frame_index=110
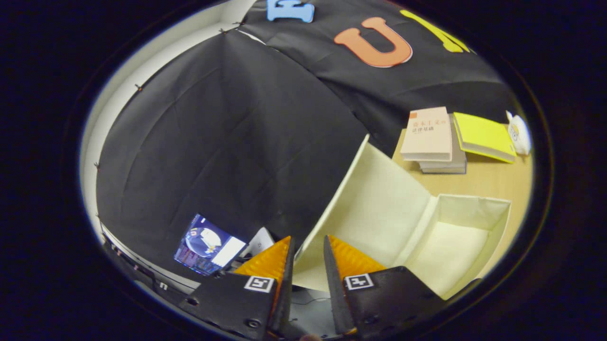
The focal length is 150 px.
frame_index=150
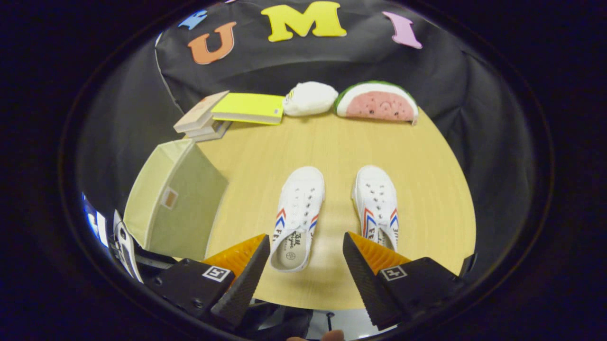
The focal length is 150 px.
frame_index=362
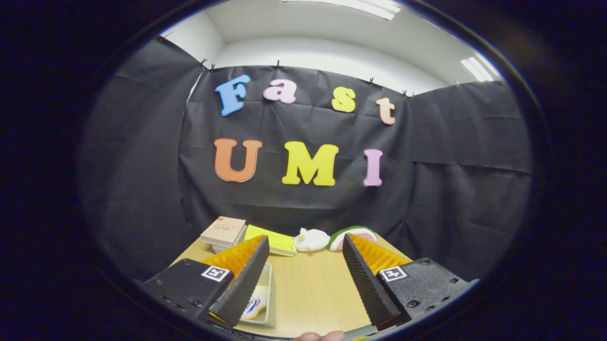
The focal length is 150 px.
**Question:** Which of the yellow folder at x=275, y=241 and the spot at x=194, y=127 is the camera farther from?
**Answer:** The spot at x=194, y=127 is more distant.

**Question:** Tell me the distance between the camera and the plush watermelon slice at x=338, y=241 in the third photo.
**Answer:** Roughly 69 centimetres.

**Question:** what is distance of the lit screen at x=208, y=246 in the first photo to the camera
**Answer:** The lit screen at x=208, y=246 in the first photo sits about 51 centimetres away.

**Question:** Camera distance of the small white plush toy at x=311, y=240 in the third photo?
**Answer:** Somewhere near 69 centimetres.

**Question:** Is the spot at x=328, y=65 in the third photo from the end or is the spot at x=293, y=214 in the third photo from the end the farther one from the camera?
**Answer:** Farther: the spot at x=293, y=214 in the third photo from the end

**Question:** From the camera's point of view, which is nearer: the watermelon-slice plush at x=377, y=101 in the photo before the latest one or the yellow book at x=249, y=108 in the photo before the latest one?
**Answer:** The watermelon-slice plush is closer.

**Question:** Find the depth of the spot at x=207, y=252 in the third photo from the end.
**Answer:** Close to 51 centimetres.

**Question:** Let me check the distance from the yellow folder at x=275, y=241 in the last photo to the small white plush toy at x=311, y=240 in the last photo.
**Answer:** Just about 17 centimetres.

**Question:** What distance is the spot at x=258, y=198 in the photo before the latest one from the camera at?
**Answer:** That's 31 centimetres.

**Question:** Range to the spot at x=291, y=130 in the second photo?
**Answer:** The depth is 45 centimetres.

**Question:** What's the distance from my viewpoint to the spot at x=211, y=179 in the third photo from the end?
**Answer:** Approximately 64 centimetres.

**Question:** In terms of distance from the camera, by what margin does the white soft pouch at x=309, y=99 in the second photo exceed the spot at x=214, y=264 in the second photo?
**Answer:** About 34 centimetres.

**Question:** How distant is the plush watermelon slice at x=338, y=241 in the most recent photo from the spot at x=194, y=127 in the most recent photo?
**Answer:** That's roughly 119 centimetres.

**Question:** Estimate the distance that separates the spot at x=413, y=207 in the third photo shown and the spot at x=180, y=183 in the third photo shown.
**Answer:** Straight line: 186 centimetres.

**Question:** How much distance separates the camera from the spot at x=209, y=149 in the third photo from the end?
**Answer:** Looks like 61 centimetres.

